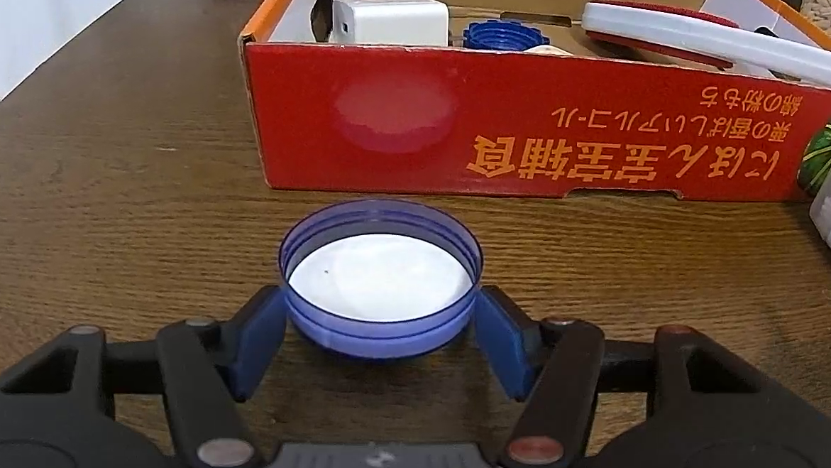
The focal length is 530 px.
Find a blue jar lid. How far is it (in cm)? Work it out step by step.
Position in the image: (399, 268)
Edge pixels: (282, 278), (479, 278)
Span in pixels = 479 - 282 = 197 px
True span ≈ 6.0 cm
Depth = focal length * true span / span in pixels = 530 * 6.0 / 197 = 16.1 cm
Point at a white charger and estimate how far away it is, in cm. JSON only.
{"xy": [363, 21], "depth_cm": 25.5}
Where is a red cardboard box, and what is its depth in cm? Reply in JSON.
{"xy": [343, 118], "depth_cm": 20.2}
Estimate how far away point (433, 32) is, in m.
0.267
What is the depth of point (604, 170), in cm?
21.0
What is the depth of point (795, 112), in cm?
18.2
